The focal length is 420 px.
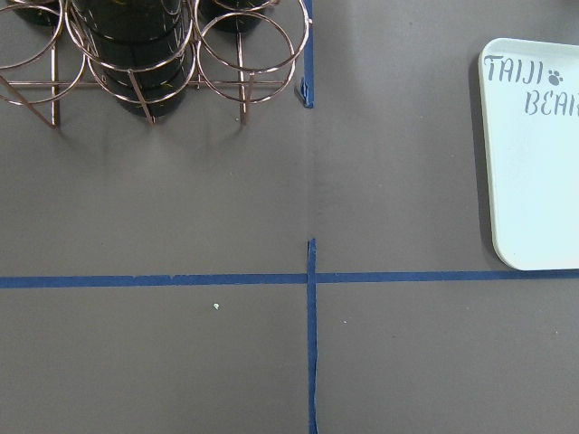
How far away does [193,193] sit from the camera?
1.321ft

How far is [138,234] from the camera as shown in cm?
38.9

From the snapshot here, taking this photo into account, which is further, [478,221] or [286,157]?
[478,221]

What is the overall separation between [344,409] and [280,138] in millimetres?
273

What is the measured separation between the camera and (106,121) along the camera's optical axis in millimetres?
395

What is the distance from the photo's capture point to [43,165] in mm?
380

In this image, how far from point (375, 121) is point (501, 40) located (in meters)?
0.185

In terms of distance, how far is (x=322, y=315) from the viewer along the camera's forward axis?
413mm

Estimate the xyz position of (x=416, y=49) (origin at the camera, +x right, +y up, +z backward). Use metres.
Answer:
(0.141, 0.190, -0.469)

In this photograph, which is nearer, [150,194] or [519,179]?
[150,194]

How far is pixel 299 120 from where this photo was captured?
43.3 centimetres

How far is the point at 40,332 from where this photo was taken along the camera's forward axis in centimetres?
36.3

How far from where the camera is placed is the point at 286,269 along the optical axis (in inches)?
16.19

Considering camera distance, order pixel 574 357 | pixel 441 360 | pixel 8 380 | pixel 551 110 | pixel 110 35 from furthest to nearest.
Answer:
pixel 551 110 > pixel 574 357 > pixel 441 360 > pixel 8 380 > pixel 110 35

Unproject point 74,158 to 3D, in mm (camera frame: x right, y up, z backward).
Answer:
(-198, 56, -386)

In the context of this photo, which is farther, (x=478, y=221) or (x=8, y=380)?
(x=478, y=221)

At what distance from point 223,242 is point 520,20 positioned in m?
0.440

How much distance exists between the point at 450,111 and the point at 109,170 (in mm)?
361

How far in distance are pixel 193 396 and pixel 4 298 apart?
0.184 metres

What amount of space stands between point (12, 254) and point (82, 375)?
12.3 centimetres

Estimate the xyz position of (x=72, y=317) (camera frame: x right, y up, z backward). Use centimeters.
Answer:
(-19.1, -8.7, -37.0)

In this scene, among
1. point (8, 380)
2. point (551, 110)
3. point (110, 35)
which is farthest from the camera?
point (551, 110)

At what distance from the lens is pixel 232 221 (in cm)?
40.7
